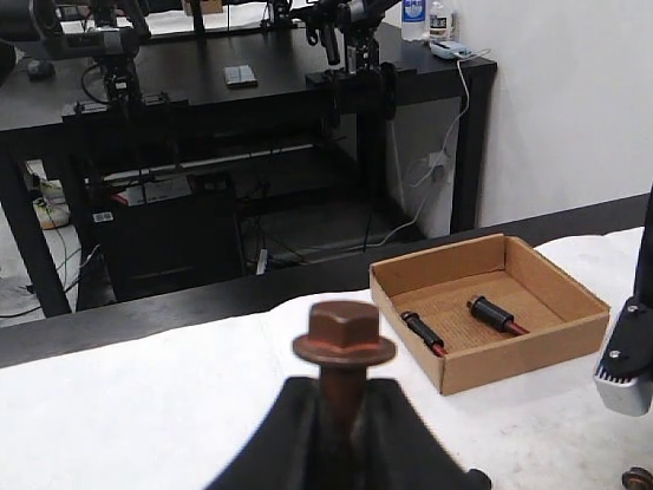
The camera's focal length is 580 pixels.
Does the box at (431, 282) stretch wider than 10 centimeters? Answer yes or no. yes
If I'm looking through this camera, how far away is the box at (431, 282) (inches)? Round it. Roughly 24 inches.
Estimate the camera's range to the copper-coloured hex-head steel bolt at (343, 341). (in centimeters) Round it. The copper-coloured hex-head steel bolt at (343, 341) sits about 10 centimeters away.
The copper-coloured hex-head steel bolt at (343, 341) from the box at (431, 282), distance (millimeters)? Around 505 millimeters.
